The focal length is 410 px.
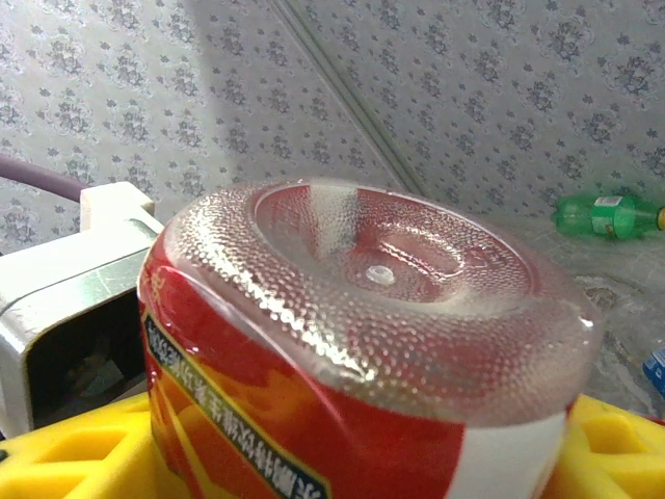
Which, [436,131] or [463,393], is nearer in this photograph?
[463,393]

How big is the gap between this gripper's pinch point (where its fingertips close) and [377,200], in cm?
4.8

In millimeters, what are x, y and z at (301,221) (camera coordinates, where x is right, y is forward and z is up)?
(-6, 79, 5)

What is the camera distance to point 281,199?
3.18 inches

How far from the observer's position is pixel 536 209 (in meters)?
0.74

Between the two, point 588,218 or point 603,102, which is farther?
point 588,218

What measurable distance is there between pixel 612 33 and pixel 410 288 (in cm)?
53.5

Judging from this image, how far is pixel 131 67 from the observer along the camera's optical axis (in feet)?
2.15

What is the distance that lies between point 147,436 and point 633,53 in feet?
1.91

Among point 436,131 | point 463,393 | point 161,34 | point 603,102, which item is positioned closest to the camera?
point 463,393

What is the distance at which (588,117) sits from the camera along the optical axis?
1.774 feet

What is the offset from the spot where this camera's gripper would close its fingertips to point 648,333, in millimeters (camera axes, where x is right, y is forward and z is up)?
(378, 390, -65)

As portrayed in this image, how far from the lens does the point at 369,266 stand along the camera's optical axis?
0.263ft

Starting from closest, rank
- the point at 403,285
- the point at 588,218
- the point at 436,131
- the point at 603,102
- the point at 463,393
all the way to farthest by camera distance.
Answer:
the point at 463,393
the point at 403,285
the point at 603,102
the point at 588,218
the point at 436,131

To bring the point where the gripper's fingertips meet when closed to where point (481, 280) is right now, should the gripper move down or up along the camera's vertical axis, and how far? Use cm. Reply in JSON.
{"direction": "up", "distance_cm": 3.0}

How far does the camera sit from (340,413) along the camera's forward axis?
0.04 m

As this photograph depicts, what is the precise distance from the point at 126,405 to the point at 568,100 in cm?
62.6

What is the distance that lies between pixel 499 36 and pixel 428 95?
7.05 inches

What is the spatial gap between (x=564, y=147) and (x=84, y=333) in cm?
67.1

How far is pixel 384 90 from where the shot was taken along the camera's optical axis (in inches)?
30.47

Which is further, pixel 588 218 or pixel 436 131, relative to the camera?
pixel 436 131

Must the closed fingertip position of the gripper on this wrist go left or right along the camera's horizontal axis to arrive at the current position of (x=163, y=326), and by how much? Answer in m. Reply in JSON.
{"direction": "left", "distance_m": 0.023}

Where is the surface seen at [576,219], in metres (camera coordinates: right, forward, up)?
(0.371, 0.616, 0.046)

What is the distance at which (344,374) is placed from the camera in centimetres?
4.1

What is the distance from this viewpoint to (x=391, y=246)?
0.286 ft

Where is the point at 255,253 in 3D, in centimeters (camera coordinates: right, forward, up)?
(-1.1, 5.5, 0.0)

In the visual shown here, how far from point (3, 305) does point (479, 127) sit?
71.5 centimetres
